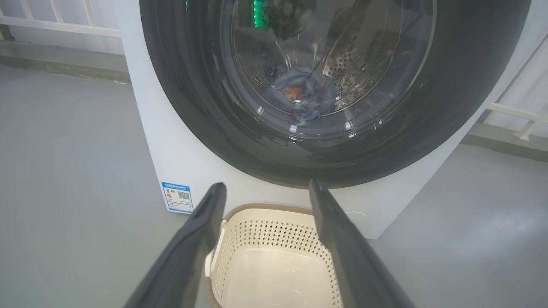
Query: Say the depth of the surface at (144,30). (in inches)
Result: The surface at (144,30) sits about 10.3 inches away.
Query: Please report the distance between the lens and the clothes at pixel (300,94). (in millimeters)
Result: Depth: 414 millimeters.
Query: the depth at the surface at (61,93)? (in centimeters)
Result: That's 89.1 centimeters.
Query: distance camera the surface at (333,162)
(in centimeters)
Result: The camera is 36.7 centimeters from the surface at (333,162).
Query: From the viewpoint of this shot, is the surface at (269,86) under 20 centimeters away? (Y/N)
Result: N.
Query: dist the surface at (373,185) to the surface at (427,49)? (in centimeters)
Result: They're about 26.5 centimeters apart.
